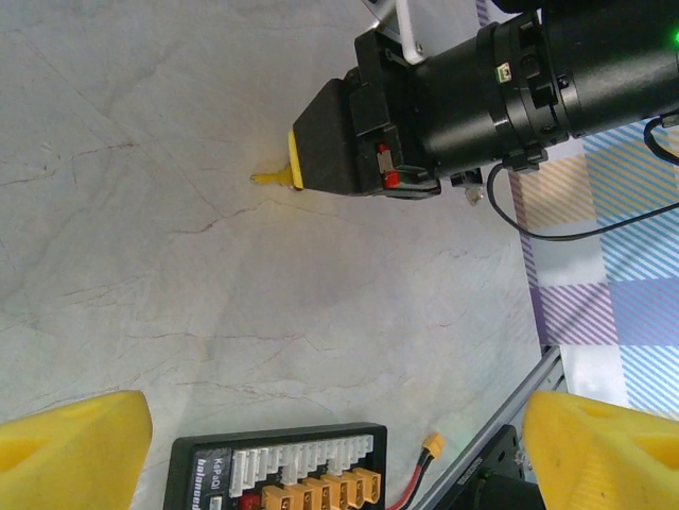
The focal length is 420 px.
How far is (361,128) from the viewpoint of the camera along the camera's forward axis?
18.0 cm

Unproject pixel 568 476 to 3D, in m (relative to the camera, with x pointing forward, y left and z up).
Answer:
(0.078, -0.044, -0.042)

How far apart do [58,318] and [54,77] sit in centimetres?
10.2

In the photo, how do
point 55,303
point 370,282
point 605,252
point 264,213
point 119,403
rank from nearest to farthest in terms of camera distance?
point 119,403 < point 55,303 < point 264,213 < point 370,282 < point 605,252

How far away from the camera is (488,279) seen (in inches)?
18.16

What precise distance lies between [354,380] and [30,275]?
0.200 metres

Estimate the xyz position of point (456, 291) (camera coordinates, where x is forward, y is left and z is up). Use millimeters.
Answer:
(405, -120, -34)

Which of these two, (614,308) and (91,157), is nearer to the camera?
(91,157)

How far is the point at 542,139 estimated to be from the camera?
0.170m

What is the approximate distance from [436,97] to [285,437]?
18.3cm

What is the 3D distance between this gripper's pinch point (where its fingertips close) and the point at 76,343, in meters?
0.132

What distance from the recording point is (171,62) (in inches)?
8.49

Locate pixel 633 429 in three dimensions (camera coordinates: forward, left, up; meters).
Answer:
(0.071, -0.052, -0.030)

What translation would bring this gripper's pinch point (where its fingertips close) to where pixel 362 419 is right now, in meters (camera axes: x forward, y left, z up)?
(0.196, -0.019, -0.078)

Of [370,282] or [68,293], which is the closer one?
[68,293]

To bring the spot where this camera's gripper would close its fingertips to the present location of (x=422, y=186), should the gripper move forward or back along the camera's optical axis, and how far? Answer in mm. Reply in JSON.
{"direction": "forward", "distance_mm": 106}

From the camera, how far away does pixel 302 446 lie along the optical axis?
22.8cm

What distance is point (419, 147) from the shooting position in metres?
0.187

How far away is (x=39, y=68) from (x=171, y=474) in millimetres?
184

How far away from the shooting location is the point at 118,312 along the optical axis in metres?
0.184

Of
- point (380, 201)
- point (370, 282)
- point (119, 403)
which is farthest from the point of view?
point (380, 201)

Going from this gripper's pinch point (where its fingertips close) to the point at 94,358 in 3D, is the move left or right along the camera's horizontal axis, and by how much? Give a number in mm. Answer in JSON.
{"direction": "left", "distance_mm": 102}

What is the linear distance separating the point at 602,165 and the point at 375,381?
1.478ft

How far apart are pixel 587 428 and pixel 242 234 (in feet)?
0.637

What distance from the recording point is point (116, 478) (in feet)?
0.264

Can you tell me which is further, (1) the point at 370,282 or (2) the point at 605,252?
(2) the point at 605,252

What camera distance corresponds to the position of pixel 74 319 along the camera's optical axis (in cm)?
17.1
